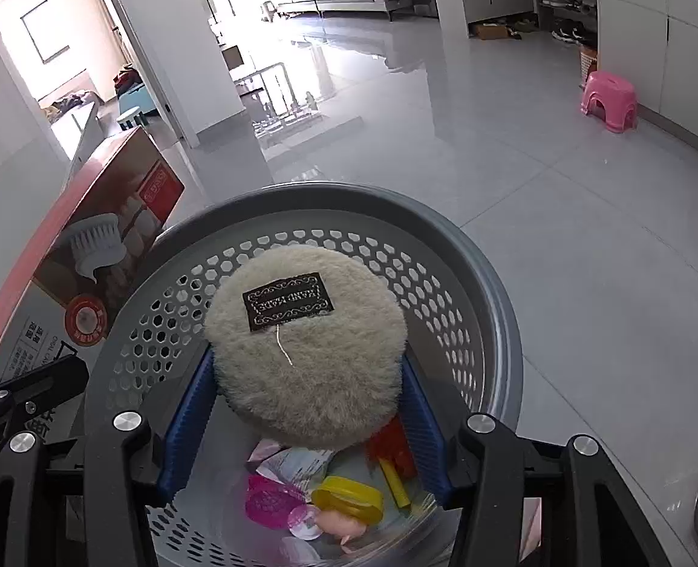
I'd like to know which is nearer the camera: the basket at <490, 299> or the round beige fluffy puff at <305, 354>. round beige fluffy puff
Work out how much farther the spot at pixel <344, 16> lies from the camera than the spot at pixel <313, 226> does. Report lengths in meters. Digits only. 3.80
Does the gap between the lens and the spot at pixel <440, 131> exceed 0.8m? Write 1 for yes and 0 for no. 1
Which has the larger distance to the camera, the spot at pixel <394, 82> or the spot at pixel <69, 64>? spot at pixel <69, 64>
What's the camera-distance offset of the spot at pixel <203, 97> beyond the spot at pixel <463, 282> in meters? Digits only. 1.77
